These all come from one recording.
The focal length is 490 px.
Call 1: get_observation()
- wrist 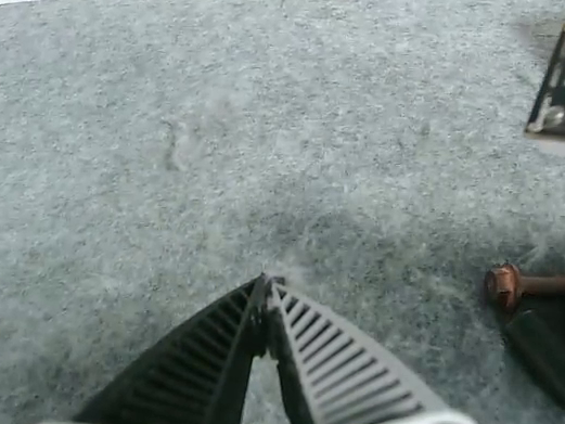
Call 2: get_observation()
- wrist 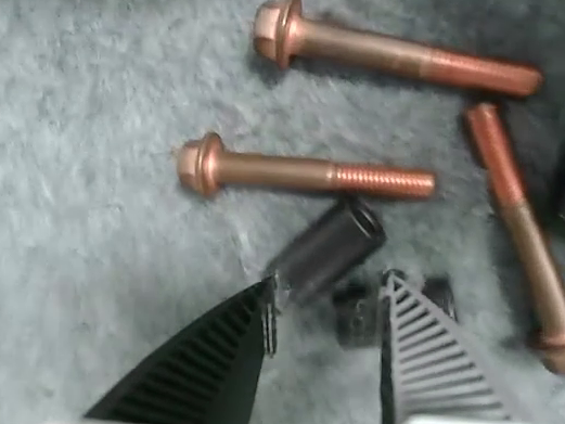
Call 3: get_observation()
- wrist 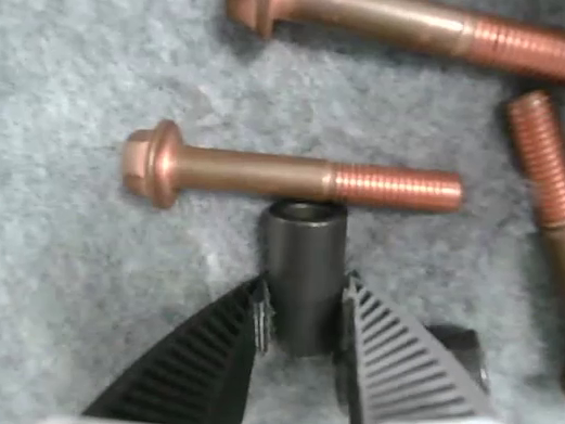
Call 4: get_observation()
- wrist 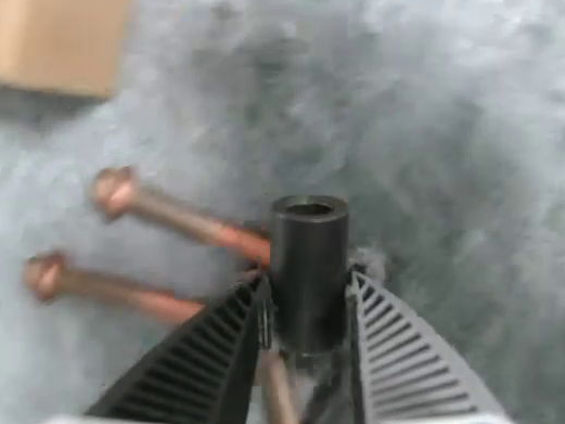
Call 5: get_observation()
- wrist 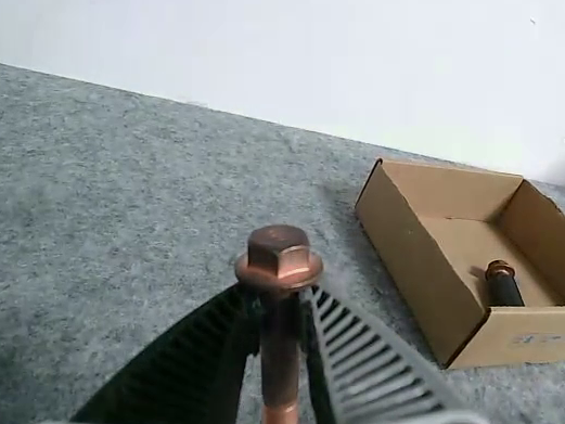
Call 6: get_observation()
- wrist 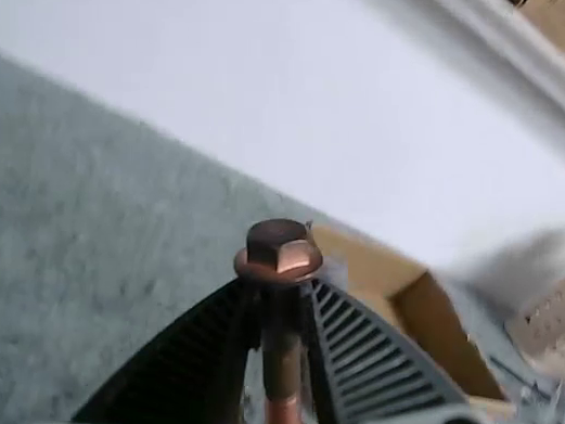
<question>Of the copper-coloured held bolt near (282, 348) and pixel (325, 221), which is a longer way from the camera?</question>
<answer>Pixel (325, 221).</answer>
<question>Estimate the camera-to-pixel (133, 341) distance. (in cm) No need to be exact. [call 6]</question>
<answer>Approximately 27 centimetres.</answer>
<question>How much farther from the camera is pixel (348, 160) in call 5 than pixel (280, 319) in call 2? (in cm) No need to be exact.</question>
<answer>29 centimetres.</answer>
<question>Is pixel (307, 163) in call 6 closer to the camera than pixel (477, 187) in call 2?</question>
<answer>No.</answer>
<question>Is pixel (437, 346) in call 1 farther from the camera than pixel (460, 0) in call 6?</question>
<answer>No.</answer>
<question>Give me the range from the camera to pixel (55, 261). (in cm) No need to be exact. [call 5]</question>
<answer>Approximately 26 centimetres.</answer>
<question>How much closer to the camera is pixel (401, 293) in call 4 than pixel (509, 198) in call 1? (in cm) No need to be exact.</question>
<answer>7 centimetres.</answer>
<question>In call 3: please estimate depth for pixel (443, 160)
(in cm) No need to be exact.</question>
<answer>Approximately 11 centimetres.</answer>
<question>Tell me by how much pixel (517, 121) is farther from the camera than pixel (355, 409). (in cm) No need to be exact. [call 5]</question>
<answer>Approximately 43 centimetres.</answer>
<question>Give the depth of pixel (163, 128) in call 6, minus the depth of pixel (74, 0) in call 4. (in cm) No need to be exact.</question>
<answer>32 centimetres.</answer>
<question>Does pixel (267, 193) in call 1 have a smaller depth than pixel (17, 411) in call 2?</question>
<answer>No.</answer>
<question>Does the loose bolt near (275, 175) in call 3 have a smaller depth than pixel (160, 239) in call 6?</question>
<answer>Yes.</answer>
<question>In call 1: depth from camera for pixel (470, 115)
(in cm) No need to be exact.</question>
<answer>Approximately 28 centimetres.</answer>
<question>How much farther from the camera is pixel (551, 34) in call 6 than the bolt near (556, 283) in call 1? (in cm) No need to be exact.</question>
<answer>26 centimetres.</answer>
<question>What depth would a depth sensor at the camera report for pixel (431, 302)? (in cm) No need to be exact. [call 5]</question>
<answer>Approximately 30 centimetres.</answer>
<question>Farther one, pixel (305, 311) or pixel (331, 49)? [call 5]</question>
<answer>Pixel (331, 49).</answer>
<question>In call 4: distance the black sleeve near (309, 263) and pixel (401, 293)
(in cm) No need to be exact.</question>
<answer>Approximately 7 centimetres.</answer>
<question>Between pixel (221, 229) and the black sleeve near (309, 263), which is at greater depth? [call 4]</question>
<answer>Pixel (221, 229).</answer>
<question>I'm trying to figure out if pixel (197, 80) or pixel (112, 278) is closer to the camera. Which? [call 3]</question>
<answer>Pixel (197, 80).</answer>
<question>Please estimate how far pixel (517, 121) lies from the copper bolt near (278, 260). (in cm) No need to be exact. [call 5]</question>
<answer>Approximately 49 centimetres.</answer>
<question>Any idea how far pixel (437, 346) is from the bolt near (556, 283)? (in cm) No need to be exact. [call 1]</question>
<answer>Approximately 6 centimetres.</answer>
